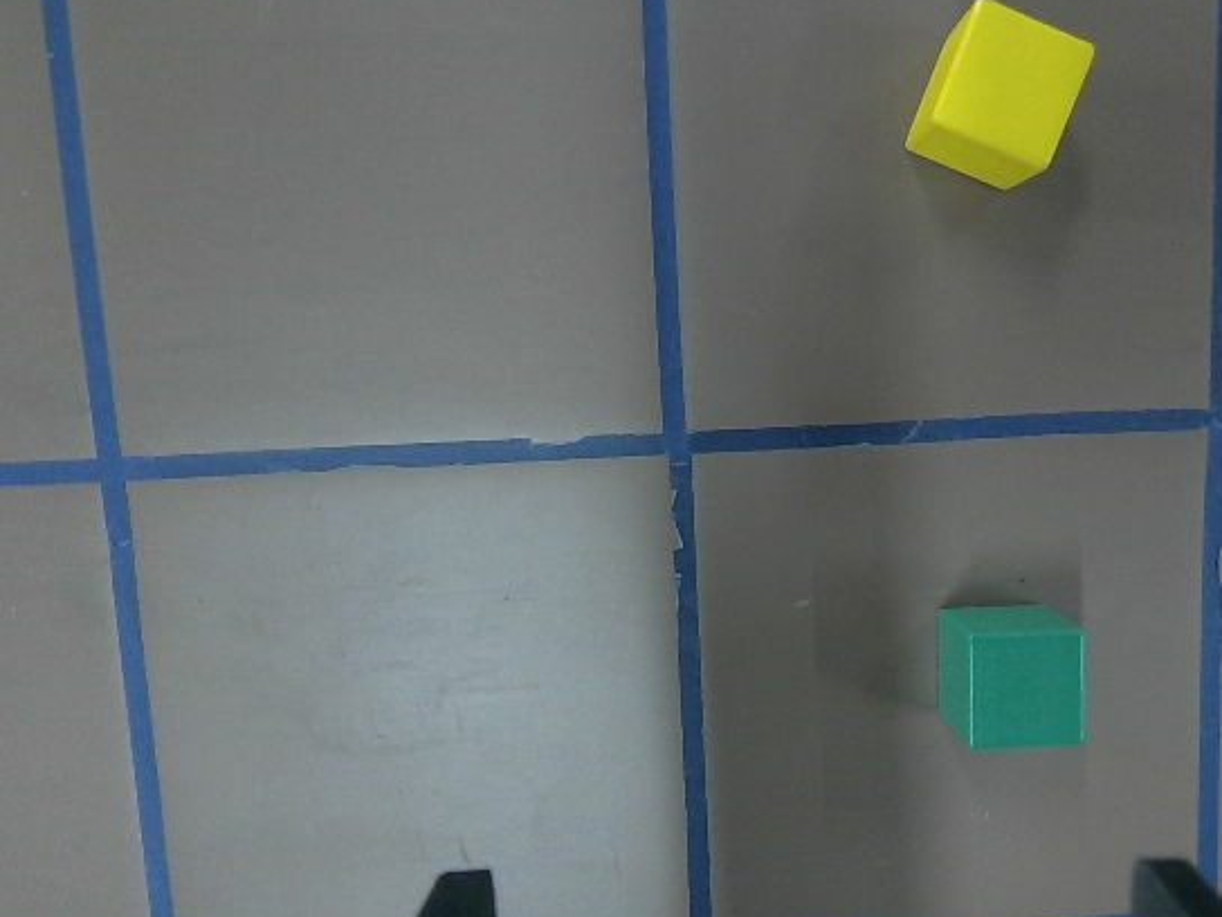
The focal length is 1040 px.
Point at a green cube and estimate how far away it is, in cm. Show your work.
Location: (1011, 661)
Edges: (940, 676), (1083, 676)
Apparent size = 1083 - 940 = 143 px
Physical size ~ 6.0 cm
Distance from the camera = focal length * physical size / apparent size = 1040 * 6.0 / 143 = 43.6 cm
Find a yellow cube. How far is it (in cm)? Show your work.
Location: (1005, 82)
Edges: (936, 69), (1066, 124)
Apparent size = sqrt((1066 - 936)**2 + (124 - 69)**2) = 141 px
Physical size ~ 5.4 cm
Distance from the camera = focal length * physical size / apparent size = 1040 * 5.4 / 141 = 39.8 cm
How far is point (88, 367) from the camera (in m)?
0.430
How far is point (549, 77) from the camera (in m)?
0.426
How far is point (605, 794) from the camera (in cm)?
46.7
